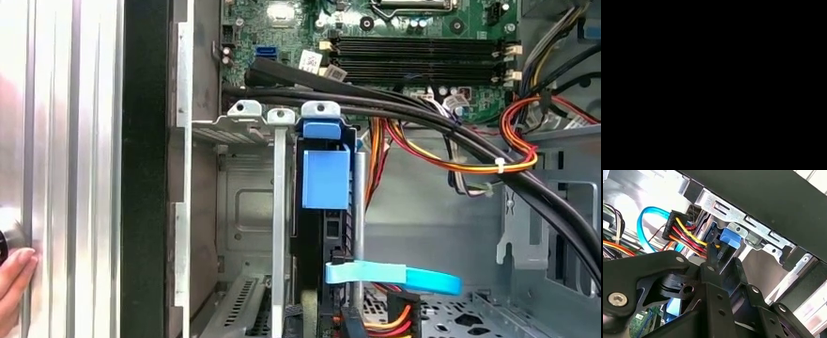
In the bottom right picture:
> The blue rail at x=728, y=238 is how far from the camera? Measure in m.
Roughly 0.150 metres.
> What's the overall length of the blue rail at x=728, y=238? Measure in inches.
0.7 inches end to end.
